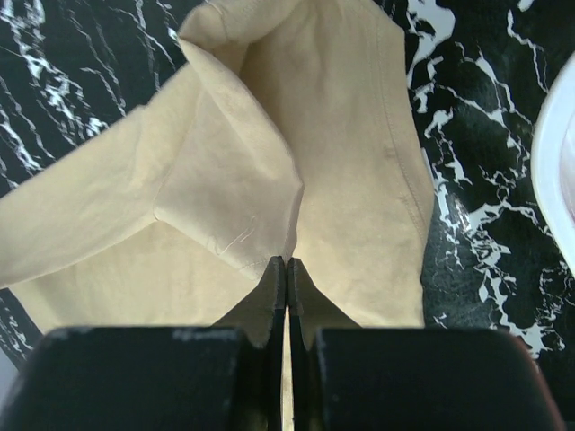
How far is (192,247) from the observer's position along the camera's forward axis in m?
0.37

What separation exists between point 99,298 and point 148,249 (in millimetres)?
149

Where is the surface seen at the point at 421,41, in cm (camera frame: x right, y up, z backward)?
(8.5, 11.5, -22.6)

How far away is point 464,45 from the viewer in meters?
0.22

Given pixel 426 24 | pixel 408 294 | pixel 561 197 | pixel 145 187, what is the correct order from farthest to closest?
1. pixel 145 187
2. pixel 408 294
3. pixel 426 24
4. pixel 561 197

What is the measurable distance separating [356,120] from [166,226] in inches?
8.97

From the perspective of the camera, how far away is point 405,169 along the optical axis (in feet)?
0.85

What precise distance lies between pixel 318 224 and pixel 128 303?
0.984ft

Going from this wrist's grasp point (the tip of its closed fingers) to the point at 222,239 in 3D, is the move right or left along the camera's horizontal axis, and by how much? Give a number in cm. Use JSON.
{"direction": "left", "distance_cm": 4.7}

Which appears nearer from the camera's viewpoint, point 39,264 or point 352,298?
point 352,298

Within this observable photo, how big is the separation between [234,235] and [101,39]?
0.23 meters

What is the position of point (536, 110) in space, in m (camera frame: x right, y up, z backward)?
(0.155, 0.068, -0.219)

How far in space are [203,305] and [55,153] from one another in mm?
241

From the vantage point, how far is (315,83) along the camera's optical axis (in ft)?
0.85

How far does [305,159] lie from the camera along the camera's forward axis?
0.940ft

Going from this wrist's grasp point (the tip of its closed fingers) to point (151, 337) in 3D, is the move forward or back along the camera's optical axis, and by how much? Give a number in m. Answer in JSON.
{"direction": "back", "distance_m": 0.115}

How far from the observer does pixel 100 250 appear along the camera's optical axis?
0.40 metres

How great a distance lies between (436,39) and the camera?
223 mm

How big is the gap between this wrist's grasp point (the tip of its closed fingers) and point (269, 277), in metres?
0.03

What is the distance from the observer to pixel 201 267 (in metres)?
0.38

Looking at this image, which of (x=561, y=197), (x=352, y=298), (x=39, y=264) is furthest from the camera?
(x=39, y=264)

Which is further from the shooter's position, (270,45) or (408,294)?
(408,294)

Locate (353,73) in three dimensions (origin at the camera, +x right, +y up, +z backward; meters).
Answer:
(0.044, 0.104, -0.248)

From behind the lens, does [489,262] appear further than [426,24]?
Yes

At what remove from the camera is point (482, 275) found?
0.28 metres

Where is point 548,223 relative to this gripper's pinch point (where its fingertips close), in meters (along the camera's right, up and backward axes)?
(0.123, 0.018, -0.015)

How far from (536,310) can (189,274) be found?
1.081 feet
